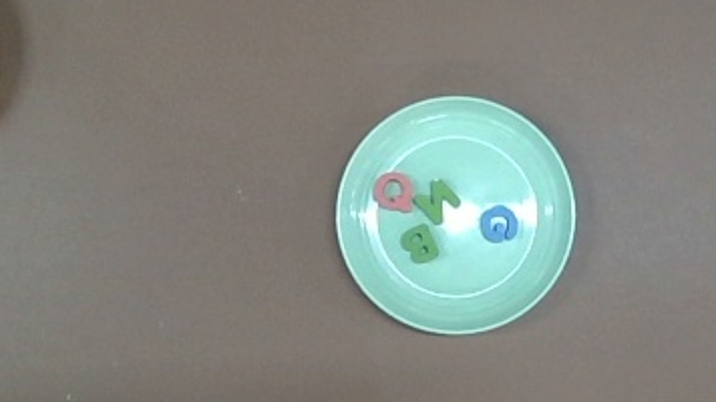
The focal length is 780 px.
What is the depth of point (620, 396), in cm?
65.5
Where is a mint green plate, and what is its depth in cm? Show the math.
Pixel: (461, 252)
Edge pixels: (336, 215), (574, 215)
Span in pixels = 574 - 336 = 238 px
Actual span: about 19.8 cm
Depth = focal length * actual span / span in pixels = 780 * 19.8 / 238 = 64.9 cm
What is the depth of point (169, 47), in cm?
68.6
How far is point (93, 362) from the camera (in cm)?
66.3
